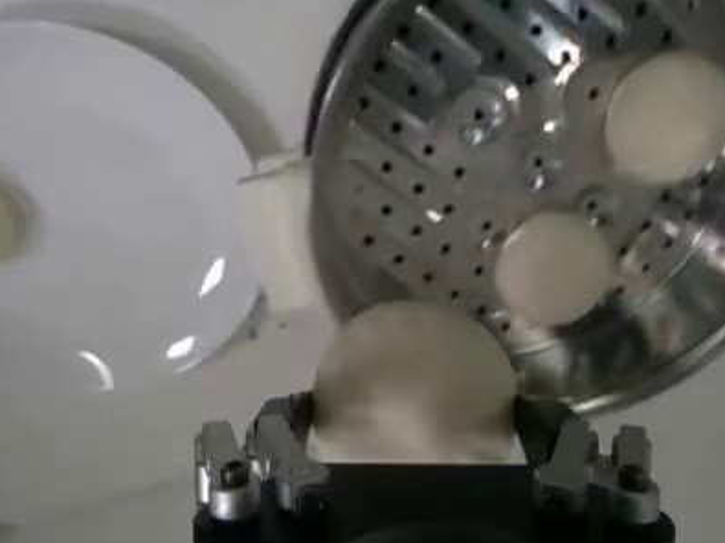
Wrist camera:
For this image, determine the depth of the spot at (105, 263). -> The scene depth at the spot at (105, 263) is 20.9 inches.
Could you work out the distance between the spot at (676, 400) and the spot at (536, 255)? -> Going straight from the spot at (676, 400) to the spot at (536, 255) covers 12.3 inches.
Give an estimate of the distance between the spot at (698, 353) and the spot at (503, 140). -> The spot at (503, 140) lies at a distance from the spot at (698, 353) of about 7.1 inches.
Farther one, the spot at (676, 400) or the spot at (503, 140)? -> Comparing the spot at (503, 140) and the spot at (676, 400), the more distant object is the spot at (676, 400).
